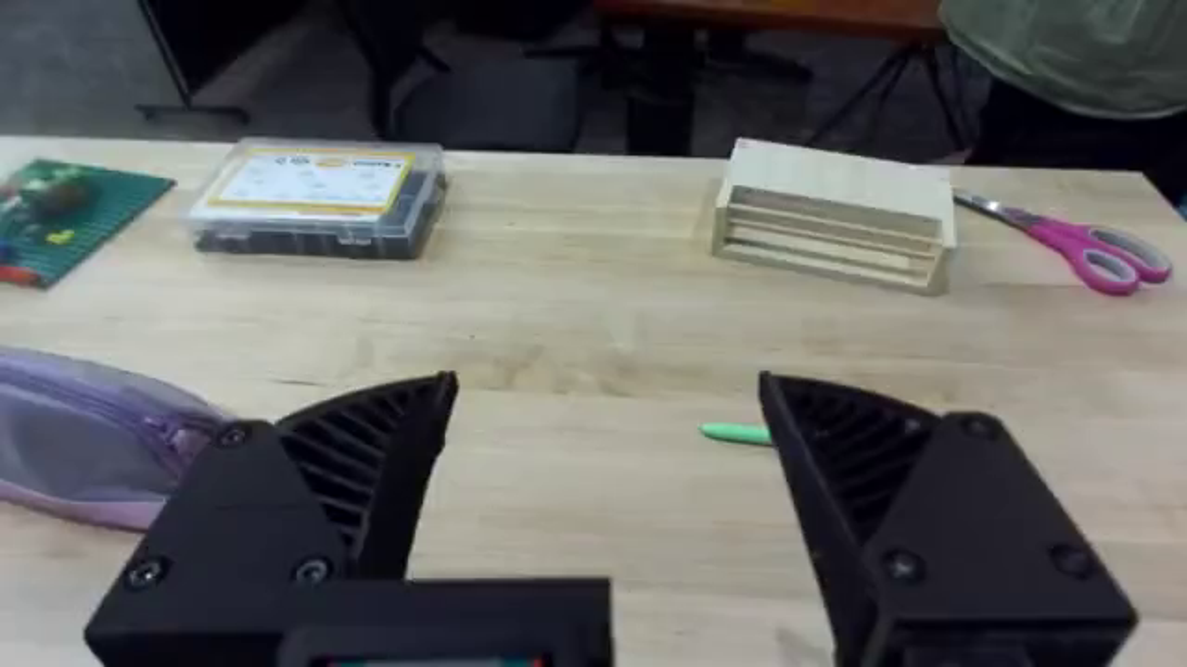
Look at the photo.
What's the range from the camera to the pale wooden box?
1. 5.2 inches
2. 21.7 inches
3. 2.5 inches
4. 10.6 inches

2.

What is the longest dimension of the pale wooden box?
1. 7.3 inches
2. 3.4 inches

1.

